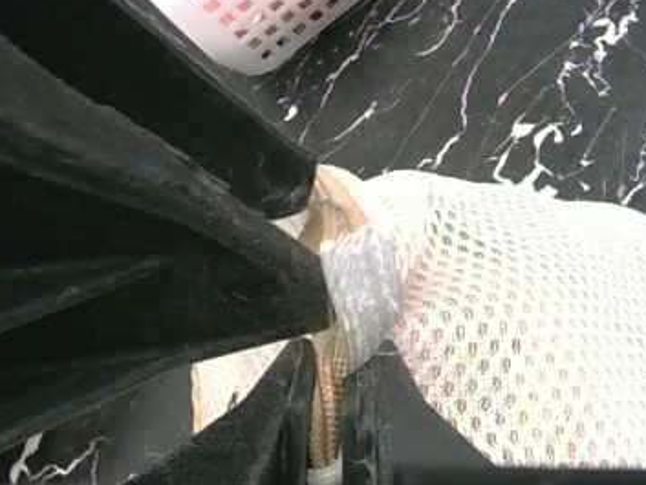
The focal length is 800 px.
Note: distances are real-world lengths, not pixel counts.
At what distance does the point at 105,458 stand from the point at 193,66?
0.306 m

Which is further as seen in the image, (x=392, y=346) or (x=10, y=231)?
(x=392, y=346)

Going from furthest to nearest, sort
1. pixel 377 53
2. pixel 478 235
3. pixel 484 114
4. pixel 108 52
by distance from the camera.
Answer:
pixel 377 53 > pixel 484 114 > pixel 478 235 > pixel 108 52

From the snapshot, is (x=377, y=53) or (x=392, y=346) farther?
(x=377, y=53)

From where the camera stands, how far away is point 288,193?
0.138 metres

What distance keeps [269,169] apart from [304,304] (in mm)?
27

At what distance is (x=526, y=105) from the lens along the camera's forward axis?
0.345 meters

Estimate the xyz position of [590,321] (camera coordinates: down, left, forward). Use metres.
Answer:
(0.018, -0.061, 0.177)

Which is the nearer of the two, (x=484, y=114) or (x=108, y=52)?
(x=108, y=52)

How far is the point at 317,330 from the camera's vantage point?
13.0 cm

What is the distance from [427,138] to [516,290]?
0.201 m

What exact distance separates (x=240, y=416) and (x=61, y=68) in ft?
0.184

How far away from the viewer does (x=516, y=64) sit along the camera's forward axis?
0.355 m

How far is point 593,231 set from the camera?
0.676 feet

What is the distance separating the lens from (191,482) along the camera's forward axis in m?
0.080

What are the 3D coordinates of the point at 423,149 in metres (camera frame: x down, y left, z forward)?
(-0.043, -0.047, 0.364)

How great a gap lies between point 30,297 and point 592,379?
0.390 feet

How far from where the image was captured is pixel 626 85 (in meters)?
0.325

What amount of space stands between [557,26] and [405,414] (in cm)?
29.4

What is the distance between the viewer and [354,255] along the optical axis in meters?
0.132

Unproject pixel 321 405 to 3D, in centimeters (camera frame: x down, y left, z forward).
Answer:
(2.5, 0.0, 12.4)

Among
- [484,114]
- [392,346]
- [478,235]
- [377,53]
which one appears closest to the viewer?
[392,346]

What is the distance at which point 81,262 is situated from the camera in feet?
0.335
